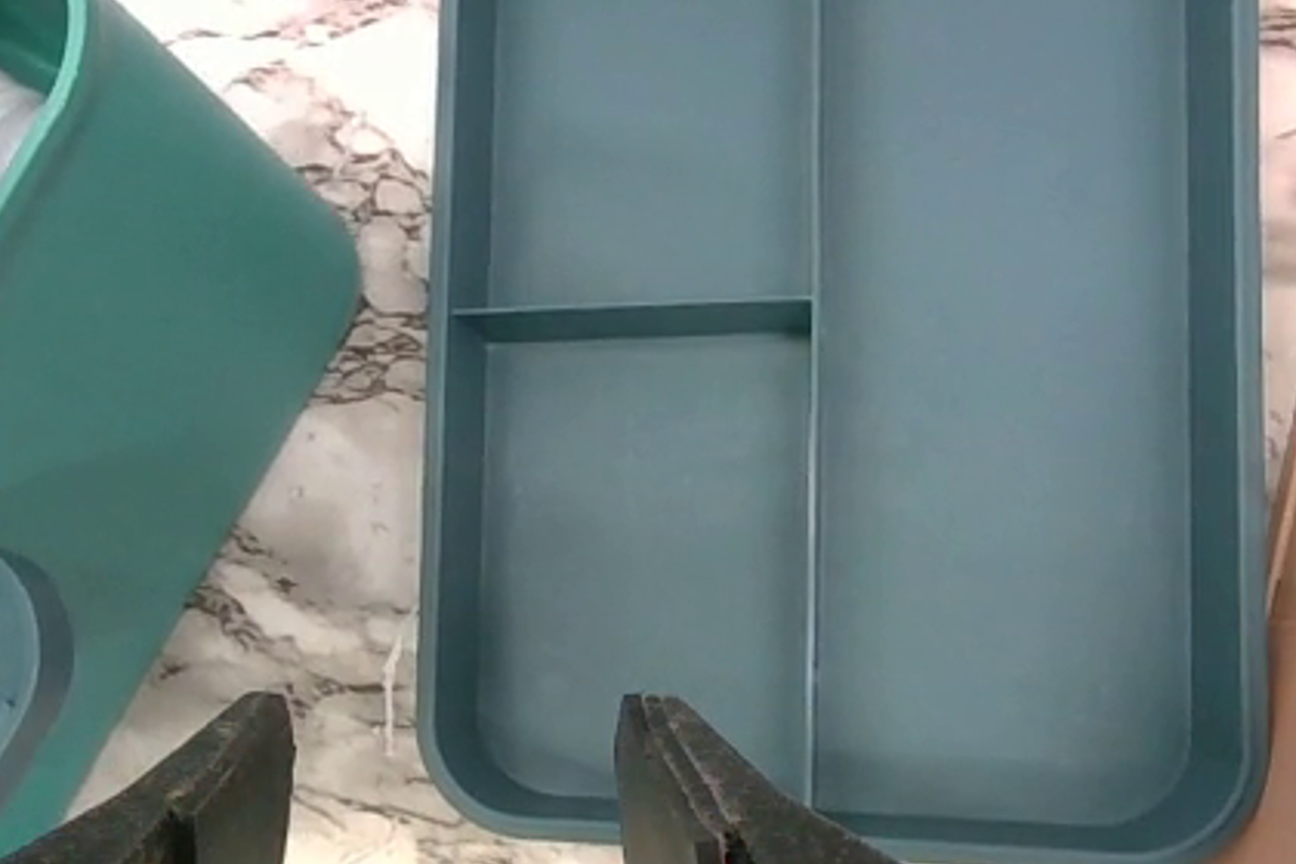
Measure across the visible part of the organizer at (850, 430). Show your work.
Actual size ≈ 15.5 cm
Edges: (433, 347), (1257, 347)
Apparent size = 1257 - 433 = 824 px
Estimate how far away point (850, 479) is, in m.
0.255
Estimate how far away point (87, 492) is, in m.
0.222
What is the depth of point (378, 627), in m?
0.281
